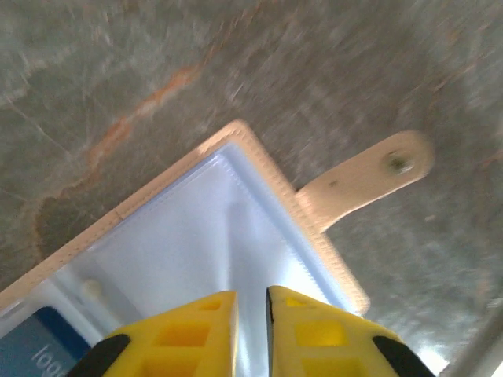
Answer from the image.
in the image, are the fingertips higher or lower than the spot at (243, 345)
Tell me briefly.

The fingertips are higher in the image.

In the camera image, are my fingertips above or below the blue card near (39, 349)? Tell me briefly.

In the camera image, the fingertips are above the blue card near (39, 349).

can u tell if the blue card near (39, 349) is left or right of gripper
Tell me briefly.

The blue card near (39, 349) lies to the gripper's left.

